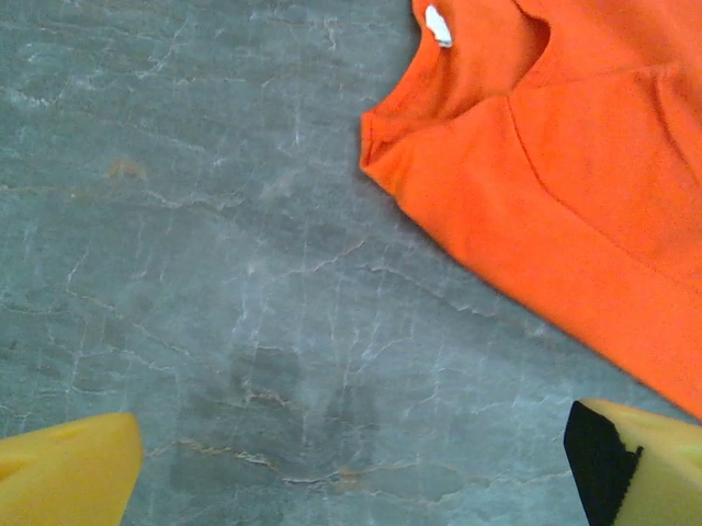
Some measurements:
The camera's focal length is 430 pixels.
How far away from the fingertips is the small white tag near x=434, y=21 in mm?
246

How far is it from the fingertips to the orange t-shirt near x=538, y=141 in mm?
222

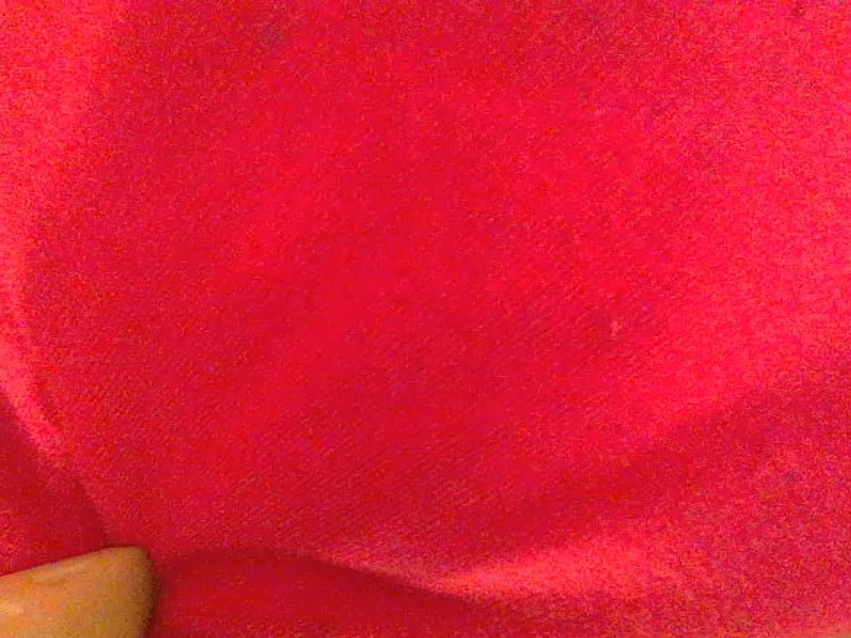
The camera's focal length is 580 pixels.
How far away from the fingertips is the solid red cloth t-shirt near x=424, y=321 in mm?
42

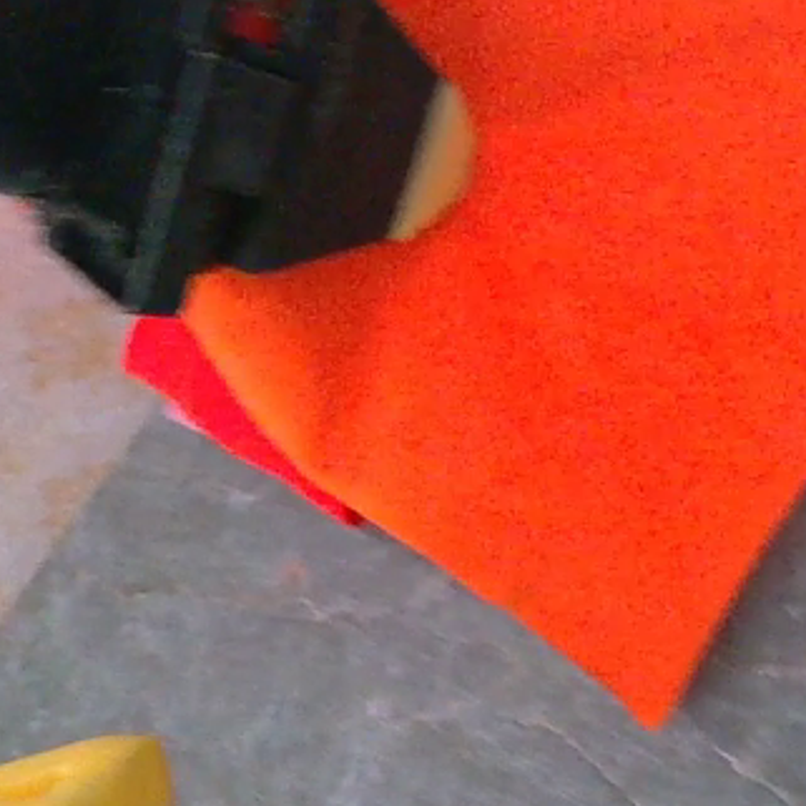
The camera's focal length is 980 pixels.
How far away from the fingertips is the orange cloth near x=581, y=392 in mm?
159

